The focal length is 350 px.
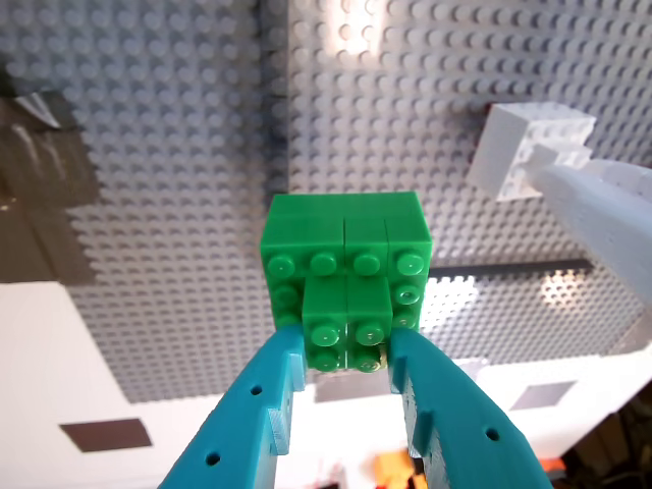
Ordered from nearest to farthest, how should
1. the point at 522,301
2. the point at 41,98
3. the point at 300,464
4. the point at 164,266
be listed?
the point at 41,98 → the point at 164,266 → the point at 522,301 → the point at 300,464

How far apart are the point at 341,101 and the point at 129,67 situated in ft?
0.235

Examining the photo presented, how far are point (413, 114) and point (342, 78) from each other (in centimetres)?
3.2

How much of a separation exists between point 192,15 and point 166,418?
0.255 meters

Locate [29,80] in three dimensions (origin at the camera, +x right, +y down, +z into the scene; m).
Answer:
(-0.099, -0.054, 0.118)

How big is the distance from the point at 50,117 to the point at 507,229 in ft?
0.657

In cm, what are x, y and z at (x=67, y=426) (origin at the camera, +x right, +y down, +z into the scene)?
(-18.2, 12.6, 25.1)

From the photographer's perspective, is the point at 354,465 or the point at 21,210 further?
the point at 354,465

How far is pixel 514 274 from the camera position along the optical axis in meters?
0.198

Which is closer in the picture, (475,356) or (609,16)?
(609,16)

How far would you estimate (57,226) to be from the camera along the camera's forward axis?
0.153 metres

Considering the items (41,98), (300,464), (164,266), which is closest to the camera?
(41,98)

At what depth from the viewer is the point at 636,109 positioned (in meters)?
0.152

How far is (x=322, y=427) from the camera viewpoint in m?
0.311

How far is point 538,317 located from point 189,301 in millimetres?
223

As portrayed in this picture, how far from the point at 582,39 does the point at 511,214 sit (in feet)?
0.252

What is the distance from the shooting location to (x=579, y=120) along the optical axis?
0.427ft

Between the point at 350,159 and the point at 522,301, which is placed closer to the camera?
the point at 350,159

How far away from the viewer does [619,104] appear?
5.89 inches

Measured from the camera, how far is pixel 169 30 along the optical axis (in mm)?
114

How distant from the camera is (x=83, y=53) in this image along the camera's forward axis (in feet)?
0.374

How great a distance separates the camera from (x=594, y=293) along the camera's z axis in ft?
0.779

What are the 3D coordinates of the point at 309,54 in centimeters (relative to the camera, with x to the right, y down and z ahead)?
(-0.7, -6.4, 12.2)
